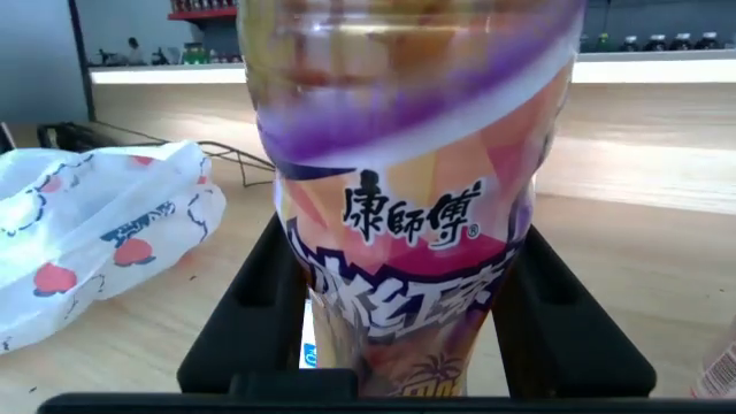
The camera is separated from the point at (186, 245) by 12.5 in.
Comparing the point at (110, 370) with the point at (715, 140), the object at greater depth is the point at (715, 140).
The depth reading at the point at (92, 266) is 9.4 in.
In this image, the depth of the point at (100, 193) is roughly 10.2 in.
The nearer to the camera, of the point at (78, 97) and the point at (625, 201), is the point at (625, 201).
